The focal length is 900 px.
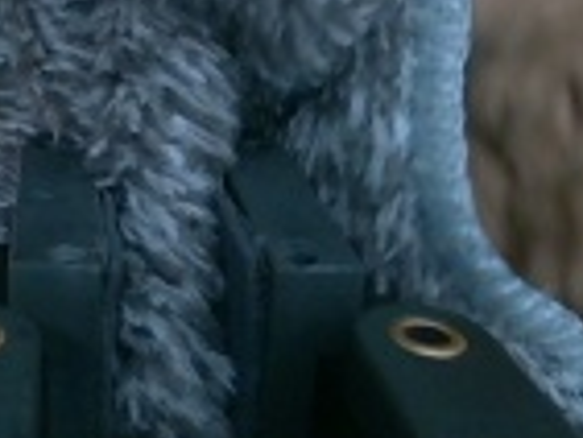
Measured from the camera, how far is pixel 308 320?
0.079 meters

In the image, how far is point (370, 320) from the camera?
0.254 feet

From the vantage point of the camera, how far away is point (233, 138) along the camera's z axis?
9.3 centimetres

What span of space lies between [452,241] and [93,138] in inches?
1.51

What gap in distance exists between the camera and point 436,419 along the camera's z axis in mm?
67

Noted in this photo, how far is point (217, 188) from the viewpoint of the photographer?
0.297 feet

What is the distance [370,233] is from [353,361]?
2.7 centimetres

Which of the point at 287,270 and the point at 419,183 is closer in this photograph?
the point at 287,270

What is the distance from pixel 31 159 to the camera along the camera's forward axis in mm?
90

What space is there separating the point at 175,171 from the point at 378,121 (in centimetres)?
2.2

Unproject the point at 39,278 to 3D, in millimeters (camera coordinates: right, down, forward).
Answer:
(-21, 5, 73)

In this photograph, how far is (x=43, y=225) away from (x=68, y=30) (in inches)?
0.90

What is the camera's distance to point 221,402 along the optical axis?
0.281 ft

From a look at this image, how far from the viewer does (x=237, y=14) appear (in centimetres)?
9.1

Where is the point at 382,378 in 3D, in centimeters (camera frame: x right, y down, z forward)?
(0.6, 1.1, 7.0)

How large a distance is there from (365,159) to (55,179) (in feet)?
0.106

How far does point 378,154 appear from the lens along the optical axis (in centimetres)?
9.7

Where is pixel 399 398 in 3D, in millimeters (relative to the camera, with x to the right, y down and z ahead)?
(7, 12, 68)
